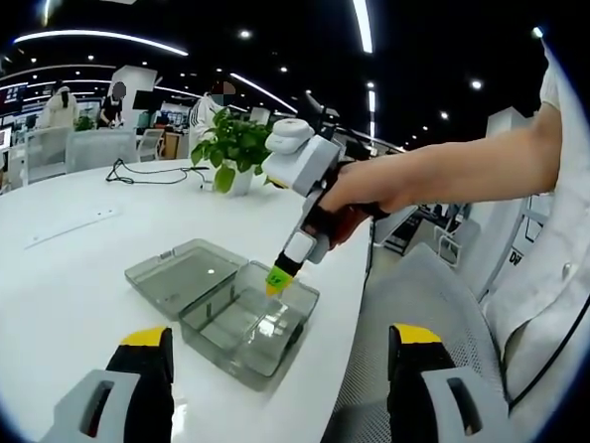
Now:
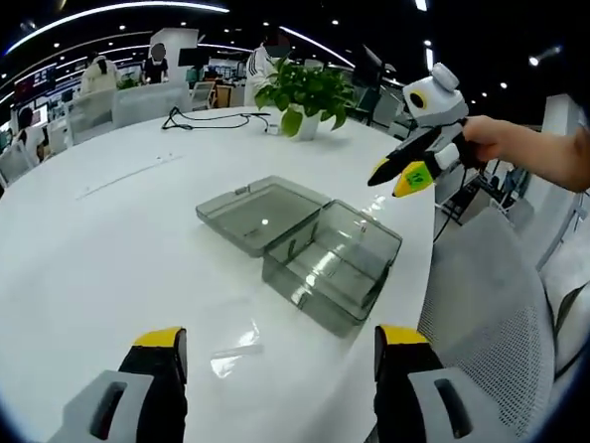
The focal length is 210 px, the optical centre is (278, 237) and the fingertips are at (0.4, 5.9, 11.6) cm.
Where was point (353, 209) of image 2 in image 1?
[269, 268]
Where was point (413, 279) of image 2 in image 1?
[337, 329]
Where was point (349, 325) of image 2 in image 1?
[263, 380]
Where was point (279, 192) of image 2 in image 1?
[202, 255]
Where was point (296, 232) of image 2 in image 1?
[212, 295]
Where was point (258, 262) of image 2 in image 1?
[177, 326]
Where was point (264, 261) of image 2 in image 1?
[181, 325]
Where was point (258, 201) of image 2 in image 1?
[182, 264]
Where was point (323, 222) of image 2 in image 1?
[240, 284]
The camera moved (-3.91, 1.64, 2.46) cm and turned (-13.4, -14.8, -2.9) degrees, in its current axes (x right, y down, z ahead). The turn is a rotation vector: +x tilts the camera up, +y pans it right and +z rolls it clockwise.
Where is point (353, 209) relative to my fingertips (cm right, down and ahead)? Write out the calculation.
Match in image 1: (269, 268)
Lens distortion: too large to triangulate
Depth ~ 28.3 cm
Right of the camera ~ 10.6 cm
Down from the camera ~ -4.0 cm
Offset = (right, down, depth) - fingertips = (10.6, -4.0, 28.3) - (0.4, 5.9, 11.6) = (10.2, -9.9, 16.7) cm
Is that point where the fingertips would close? no
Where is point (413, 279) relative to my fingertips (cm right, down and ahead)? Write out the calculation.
Match in image 1: (337, 329)
Lens distortion: too large to triangulate
Depth ~ 26.0 cm
Right of the camera ~ 20.0 cm
Down from the camera ~ 6.3 cm
Offset = (right, down, depth) - fingertips = (20.0, 6.3, 26.0) - (0.4, 5.9, 11.6) = (19.6, 0.4, 14.4) cm
Is that point where the fingertips would close? no
